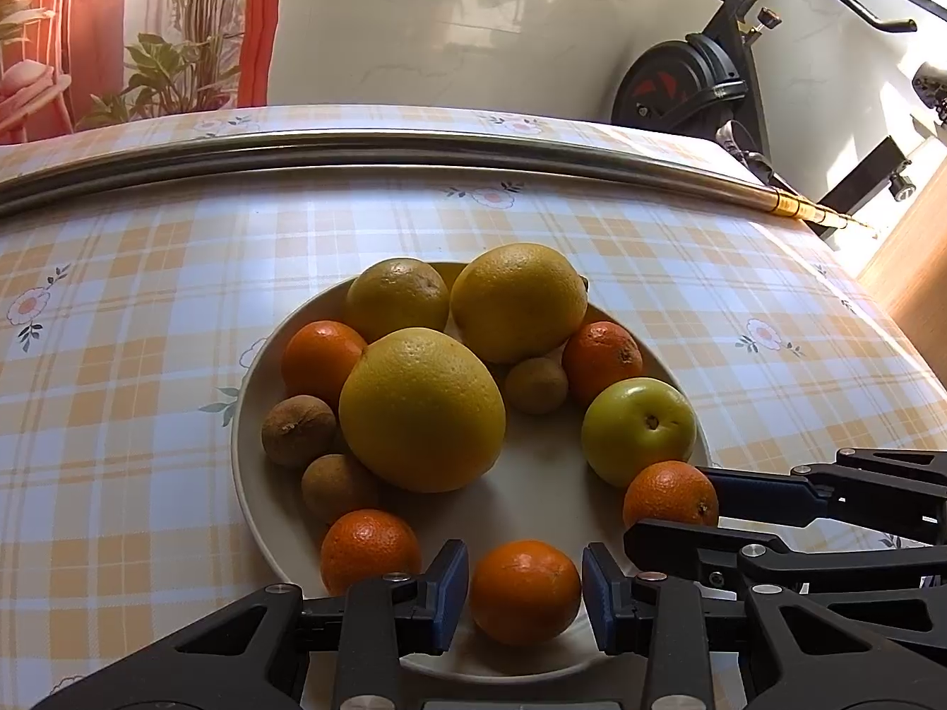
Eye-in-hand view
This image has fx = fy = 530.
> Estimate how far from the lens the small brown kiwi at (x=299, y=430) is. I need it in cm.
I'd estimate 17.7 centimetres.
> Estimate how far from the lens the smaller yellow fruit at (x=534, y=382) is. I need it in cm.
I'd estimate 22.6 centimetres.
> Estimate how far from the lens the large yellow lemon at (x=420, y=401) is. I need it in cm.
I'd estimate 16.5 centimetres.
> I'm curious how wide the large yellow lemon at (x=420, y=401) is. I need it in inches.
roughly 2.3 inches
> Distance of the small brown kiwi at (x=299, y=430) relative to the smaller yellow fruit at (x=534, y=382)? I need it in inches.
3.9 inches or so.
